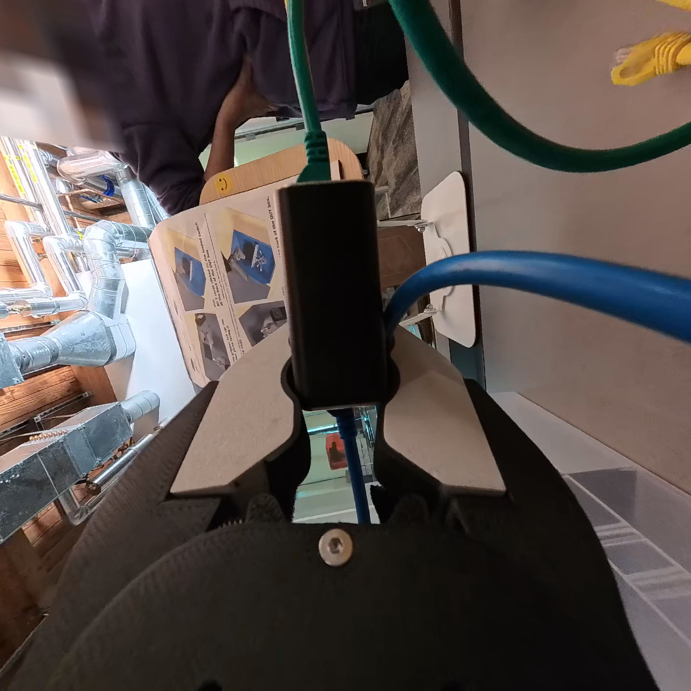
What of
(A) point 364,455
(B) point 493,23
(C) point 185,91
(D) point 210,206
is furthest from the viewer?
(A) point 364,455

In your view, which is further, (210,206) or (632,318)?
(210,206)

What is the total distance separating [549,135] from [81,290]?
298.4 cm

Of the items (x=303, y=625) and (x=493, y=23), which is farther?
(x=493, y=23)

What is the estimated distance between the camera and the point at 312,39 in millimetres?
464

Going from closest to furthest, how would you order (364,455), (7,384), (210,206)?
1. (210,206)
2. (7,384)
3. (364,455)

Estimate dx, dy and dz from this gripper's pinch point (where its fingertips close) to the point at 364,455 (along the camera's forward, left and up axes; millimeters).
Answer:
(3339, -227, -1326)

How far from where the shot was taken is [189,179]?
63.3 cm

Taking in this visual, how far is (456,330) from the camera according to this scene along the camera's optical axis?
1.429 feet

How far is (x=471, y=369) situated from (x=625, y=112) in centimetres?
30.7

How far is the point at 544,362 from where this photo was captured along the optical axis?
26.1cm

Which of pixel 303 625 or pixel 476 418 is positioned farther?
pixel 476 418

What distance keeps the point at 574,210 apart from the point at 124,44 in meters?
0.745

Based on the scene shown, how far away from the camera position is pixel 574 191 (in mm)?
199

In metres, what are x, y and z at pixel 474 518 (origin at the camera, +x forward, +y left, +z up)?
(0.058, -0.026, -0.034)

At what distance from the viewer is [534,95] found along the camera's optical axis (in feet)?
0.715

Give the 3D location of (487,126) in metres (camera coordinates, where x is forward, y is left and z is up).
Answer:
(0.072, -0.035, 0.054)

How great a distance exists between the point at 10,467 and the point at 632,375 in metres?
2.438

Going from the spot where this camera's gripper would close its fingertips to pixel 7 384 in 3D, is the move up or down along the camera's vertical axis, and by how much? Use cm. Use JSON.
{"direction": "down", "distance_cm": 23.0}

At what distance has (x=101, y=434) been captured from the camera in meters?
2.100

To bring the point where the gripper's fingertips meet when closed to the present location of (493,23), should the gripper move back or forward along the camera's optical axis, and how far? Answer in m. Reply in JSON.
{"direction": "forward", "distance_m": 0.102}

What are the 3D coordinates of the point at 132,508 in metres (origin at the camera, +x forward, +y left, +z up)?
(0.060, 0.044, -0.033)

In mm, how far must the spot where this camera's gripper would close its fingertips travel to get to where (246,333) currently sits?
325

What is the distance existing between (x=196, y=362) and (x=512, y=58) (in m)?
0.557

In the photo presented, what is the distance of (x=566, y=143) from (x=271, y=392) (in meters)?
0.257

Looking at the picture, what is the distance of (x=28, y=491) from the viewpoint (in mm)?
1577

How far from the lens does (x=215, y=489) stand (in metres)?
0.063
